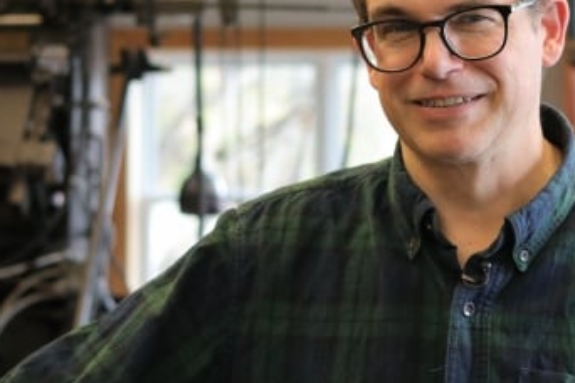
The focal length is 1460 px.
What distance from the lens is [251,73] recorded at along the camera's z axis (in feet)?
21.2

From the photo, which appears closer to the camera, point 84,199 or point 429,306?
point 429,306

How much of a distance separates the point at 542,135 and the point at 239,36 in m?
4.93

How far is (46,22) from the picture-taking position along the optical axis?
3.78 metres

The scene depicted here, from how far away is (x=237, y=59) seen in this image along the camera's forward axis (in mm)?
6388

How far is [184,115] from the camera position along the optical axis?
21.2ft

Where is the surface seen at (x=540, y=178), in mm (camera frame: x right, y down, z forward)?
(219, -11, 1250)

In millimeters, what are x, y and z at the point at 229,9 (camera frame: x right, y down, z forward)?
(-155, -488, 3904)

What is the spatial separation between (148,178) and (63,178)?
264 centimetres

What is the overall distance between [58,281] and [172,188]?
2.66 m

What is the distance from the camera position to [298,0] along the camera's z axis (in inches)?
245

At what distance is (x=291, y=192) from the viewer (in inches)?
52.2

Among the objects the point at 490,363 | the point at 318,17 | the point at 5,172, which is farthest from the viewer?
the point at 318,17

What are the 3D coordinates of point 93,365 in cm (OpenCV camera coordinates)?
(-16, 15, 124)

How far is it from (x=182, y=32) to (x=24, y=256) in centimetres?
260

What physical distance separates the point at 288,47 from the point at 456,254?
200 inches

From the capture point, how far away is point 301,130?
6378mm

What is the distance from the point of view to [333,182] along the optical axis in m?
1.33

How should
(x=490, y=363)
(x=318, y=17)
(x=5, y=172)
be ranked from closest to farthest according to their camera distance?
(x=490, y=363) < (x=5, y=172) < (x=318, y=17)

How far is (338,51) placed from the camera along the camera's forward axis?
6.29 meters

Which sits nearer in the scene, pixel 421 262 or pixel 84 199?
pixel 421 262

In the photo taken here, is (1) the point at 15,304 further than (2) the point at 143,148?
No

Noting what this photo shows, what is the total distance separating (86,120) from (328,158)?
258cm
